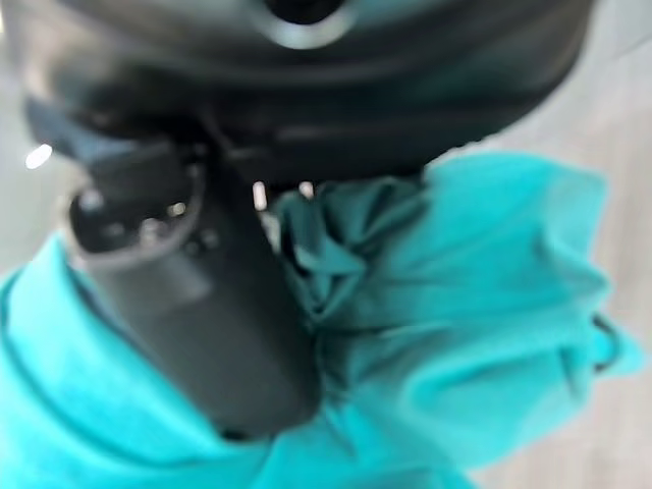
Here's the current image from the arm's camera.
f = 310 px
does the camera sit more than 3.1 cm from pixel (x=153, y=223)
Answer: yes
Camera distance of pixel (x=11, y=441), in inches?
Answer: 3.4
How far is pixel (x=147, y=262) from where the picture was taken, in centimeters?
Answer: 6.3
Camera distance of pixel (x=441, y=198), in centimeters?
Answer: 10.8
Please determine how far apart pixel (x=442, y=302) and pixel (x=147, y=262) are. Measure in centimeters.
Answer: 9.2
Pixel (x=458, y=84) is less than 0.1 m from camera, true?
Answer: yes
